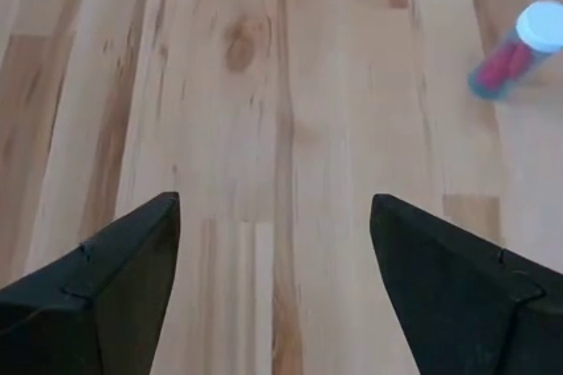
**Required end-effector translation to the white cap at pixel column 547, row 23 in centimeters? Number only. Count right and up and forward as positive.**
(13.7, 3.8, 11.9)

